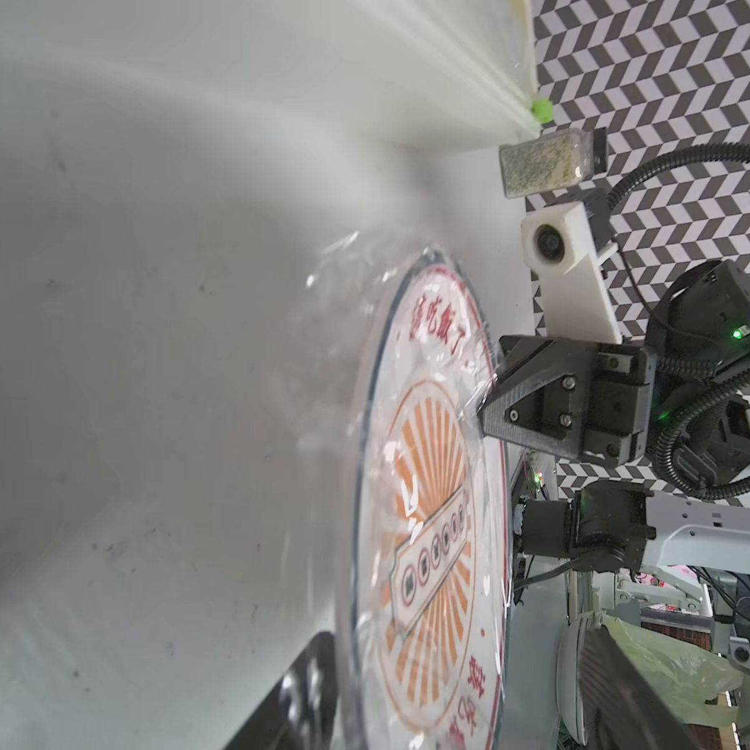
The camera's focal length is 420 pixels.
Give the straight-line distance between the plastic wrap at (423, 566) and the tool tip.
6 cm.
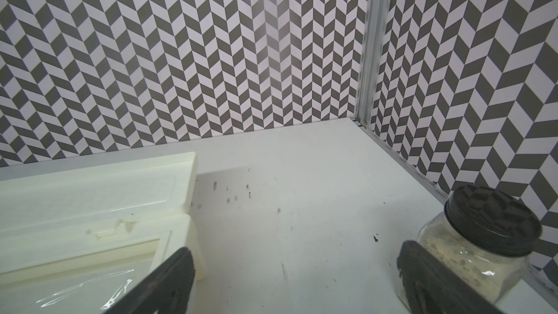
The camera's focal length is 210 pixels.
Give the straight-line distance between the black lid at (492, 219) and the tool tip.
14 cm.
